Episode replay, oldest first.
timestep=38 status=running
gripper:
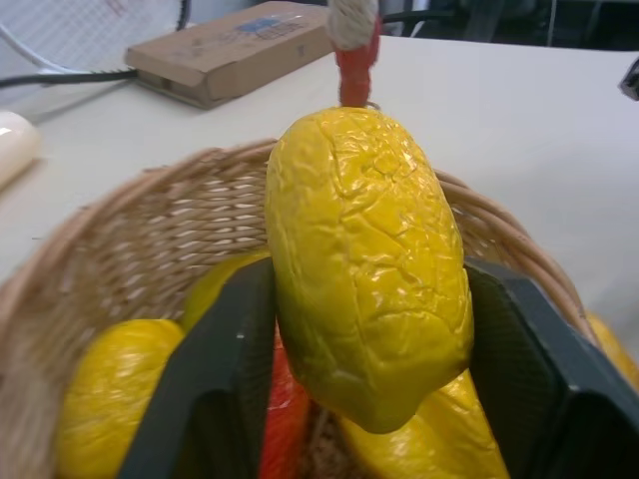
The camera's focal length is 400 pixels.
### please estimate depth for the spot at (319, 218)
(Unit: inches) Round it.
3

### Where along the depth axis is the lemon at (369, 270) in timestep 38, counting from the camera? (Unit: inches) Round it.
3

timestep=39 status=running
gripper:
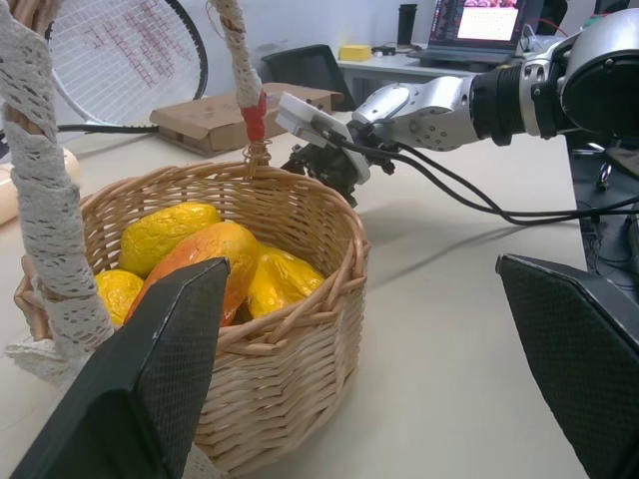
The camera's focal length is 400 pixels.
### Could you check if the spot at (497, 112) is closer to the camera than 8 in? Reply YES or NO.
NO

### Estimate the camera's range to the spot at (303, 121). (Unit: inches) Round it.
13

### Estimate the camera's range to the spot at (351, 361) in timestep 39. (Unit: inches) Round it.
9

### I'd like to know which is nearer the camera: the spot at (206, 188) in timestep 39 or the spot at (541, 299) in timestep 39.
spot at (541, 299) in timestep 39

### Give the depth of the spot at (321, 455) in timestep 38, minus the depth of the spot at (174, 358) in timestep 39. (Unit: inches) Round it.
4

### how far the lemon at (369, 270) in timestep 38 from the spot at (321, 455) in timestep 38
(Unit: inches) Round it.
5

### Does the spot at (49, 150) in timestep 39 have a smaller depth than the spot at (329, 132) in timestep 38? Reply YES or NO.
NO

